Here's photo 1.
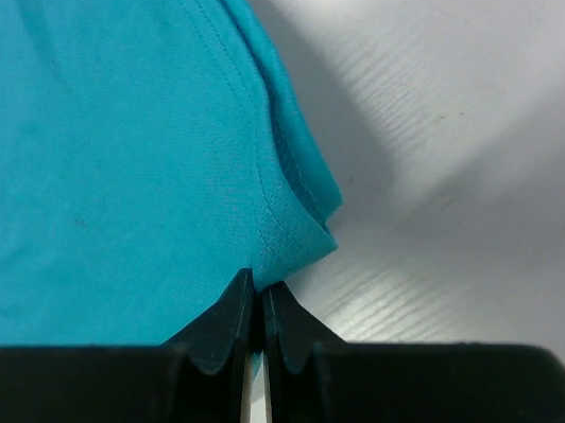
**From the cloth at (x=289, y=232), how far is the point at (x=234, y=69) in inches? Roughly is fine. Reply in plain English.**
Close to 3 inches.

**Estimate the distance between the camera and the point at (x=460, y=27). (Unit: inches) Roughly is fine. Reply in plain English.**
Its depth is about 6 inches.

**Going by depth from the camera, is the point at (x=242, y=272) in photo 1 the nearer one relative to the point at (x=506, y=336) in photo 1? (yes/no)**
Yes

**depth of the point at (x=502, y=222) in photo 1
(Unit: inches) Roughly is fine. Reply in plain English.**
Depth: 6 inches.

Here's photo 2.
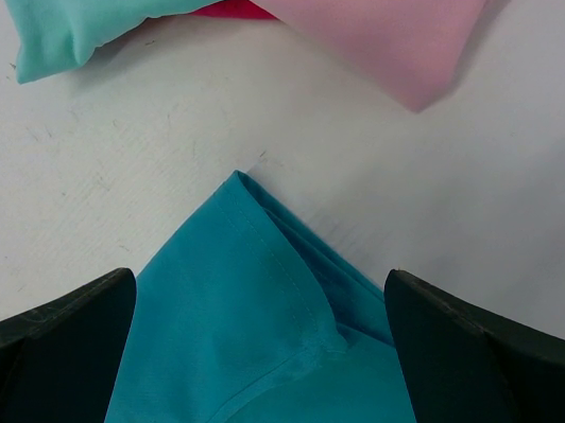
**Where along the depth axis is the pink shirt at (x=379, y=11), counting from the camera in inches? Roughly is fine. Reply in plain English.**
It's roughly 7 inches from the lens.

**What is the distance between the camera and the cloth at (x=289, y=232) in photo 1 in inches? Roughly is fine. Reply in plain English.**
About 6 inches.

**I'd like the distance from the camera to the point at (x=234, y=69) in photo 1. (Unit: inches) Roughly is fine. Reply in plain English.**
About 7 inches.

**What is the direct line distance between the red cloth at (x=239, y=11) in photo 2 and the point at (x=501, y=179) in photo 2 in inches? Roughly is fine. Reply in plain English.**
It's about 6 inches.

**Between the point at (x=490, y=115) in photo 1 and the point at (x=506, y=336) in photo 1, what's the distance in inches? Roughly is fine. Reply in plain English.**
~3 inches

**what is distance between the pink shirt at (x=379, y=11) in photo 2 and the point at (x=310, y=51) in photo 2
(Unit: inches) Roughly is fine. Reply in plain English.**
approx 2 inches

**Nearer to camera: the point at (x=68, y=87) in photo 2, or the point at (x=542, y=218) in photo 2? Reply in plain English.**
The point at (x=542, y=218) in photo 2 is closer to the camera.

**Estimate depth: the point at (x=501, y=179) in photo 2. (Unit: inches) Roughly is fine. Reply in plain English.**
I'd say 8 inches.

